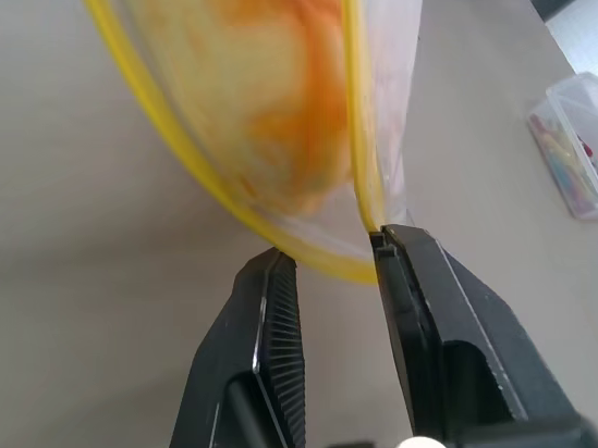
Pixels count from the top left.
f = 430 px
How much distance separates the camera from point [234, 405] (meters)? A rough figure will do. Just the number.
0.06
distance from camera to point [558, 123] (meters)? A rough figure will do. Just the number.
0.33
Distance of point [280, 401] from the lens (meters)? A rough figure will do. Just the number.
0.07
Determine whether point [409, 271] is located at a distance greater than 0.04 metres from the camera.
Yes
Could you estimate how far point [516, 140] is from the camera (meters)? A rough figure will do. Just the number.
0.32
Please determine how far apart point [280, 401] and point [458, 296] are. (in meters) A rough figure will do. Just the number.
0.03
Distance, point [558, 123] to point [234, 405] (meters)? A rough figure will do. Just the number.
0.35
